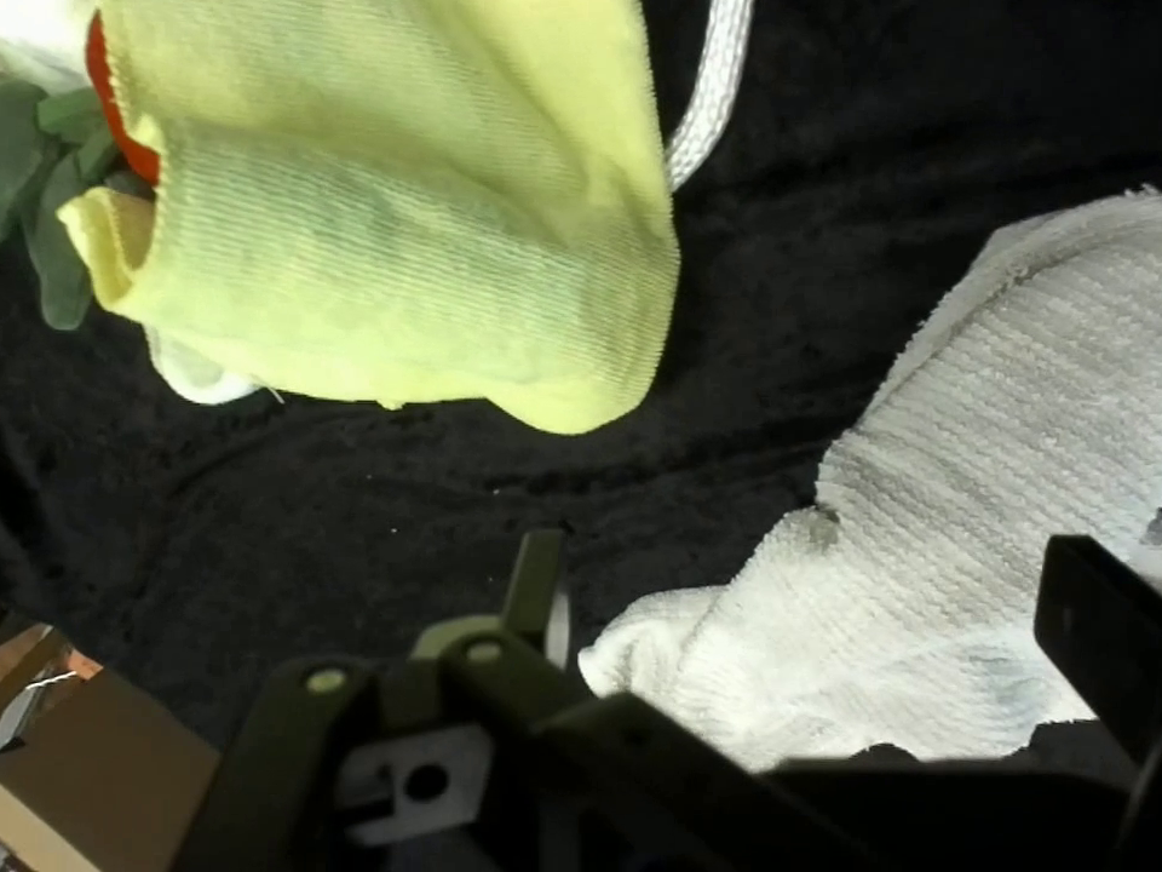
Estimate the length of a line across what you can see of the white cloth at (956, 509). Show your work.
Real span ≈ 13.3 cm
Opposite edges: (907, 341), (1026, 744)
Span in pixels = √((1026 - 907)² + (744 - 341)²) = 420 px
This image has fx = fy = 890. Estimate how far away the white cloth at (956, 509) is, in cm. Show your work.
Distance = focal length × real span / span in pixels = 890 × 13.3 / 420 = 28.2 cm
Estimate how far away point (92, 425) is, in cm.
45.1
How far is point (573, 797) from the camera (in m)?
0.090
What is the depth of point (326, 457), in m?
0.411
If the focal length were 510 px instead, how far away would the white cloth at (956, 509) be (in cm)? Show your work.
Distance = focal length × real span / span in pixels = 510 × 13.3 / 420 = 16.1 cm
